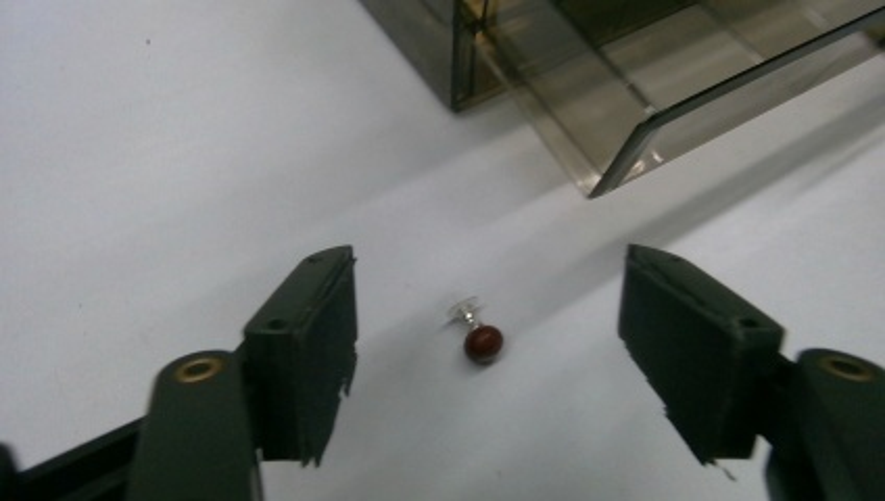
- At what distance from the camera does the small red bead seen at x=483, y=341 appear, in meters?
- Maybe 0.13 meters.
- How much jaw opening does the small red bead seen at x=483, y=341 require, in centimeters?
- My estimate is 1 centimeter.
